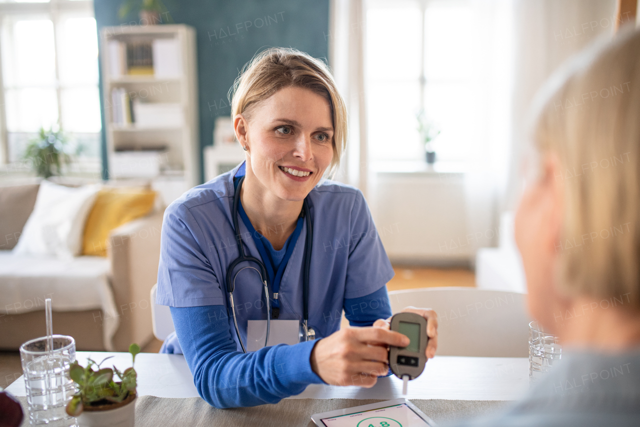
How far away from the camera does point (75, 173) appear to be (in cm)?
480

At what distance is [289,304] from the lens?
118cm

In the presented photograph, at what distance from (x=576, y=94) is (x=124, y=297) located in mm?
2413

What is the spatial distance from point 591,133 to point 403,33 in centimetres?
423

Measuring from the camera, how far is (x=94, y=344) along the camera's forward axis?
2441 mm

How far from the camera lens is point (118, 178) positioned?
14.2ft

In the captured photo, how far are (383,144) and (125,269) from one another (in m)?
2.81

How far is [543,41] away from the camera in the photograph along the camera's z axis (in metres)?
3.72

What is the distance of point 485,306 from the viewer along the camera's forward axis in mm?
1337

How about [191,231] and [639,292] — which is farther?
[191,231]

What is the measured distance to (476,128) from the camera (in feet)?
13.4

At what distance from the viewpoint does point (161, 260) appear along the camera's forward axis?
1.09 m

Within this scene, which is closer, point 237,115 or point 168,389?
point 168,389

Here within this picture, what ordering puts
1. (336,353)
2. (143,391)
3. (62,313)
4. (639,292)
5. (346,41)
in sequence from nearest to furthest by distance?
(639,292) < (336,353) < (143,391) < (62,313) < (346,41)

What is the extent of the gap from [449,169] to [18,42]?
4379 millimetres

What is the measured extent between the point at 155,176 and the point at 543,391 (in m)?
4.29

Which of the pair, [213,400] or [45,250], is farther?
[45,250]

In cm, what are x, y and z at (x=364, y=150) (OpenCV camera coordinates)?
(38, -54, 416)

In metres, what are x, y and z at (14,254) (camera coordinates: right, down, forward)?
(-1.79, 0.24, 2.84)

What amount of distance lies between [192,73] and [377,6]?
1.74 metres

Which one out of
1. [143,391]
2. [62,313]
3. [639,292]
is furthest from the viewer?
[62,313]

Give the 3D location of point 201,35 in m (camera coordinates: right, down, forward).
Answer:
(-1.06, -1.60, 4.34)

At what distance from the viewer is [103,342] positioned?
8.02 feet
